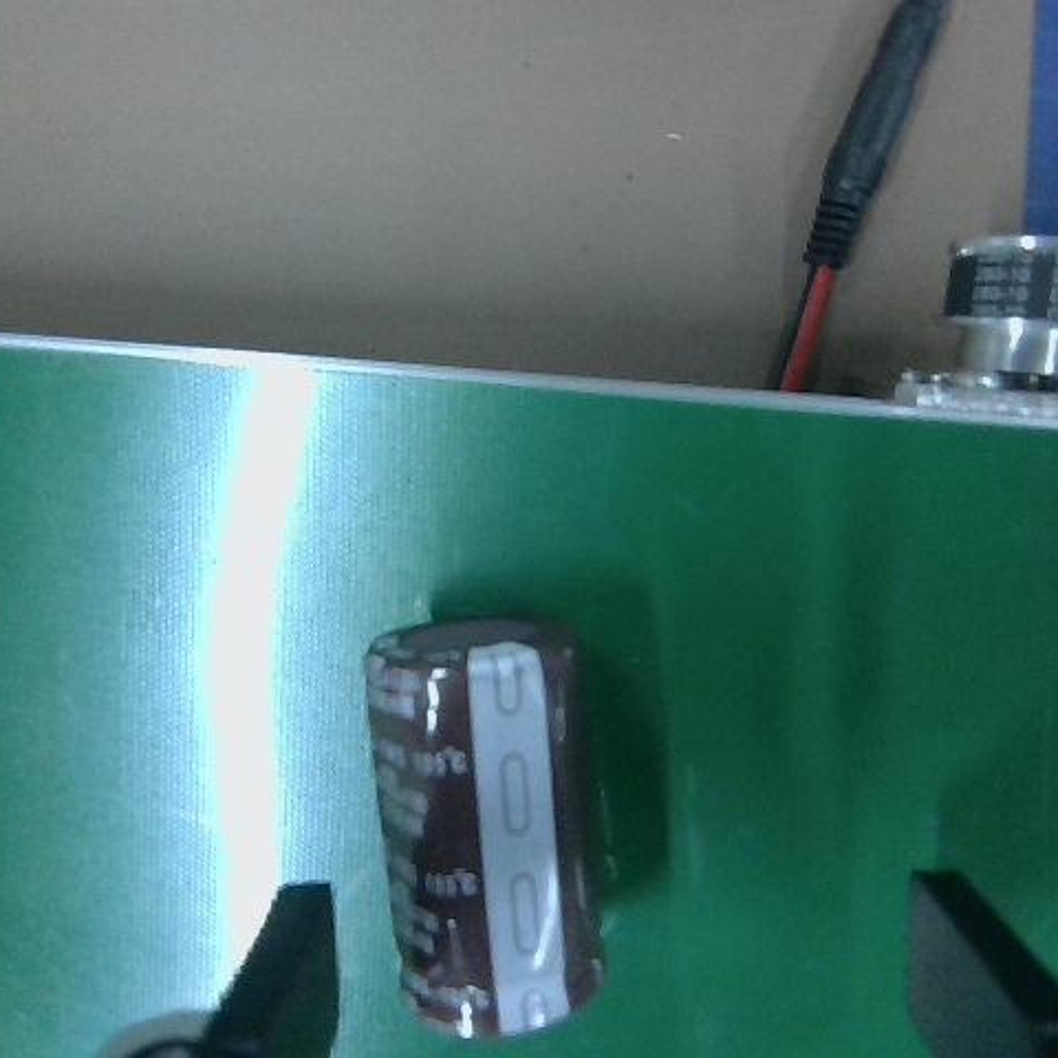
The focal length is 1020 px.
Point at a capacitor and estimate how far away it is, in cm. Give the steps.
Location: (472, 706)
Endpoints: (384, 837), (581, 819)
Size in pixels = √((581 - 384)² + (837 - 819)²) = 198 px
Physical size ≈ 2.9 cm
Depth = focal length × physical size / size in pixels = 1020 × 2.9 / 198 = 14.9 cm
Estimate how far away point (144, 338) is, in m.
0.230
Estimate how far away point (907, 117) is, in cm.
20.2
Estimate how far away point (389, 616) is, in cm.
16.2
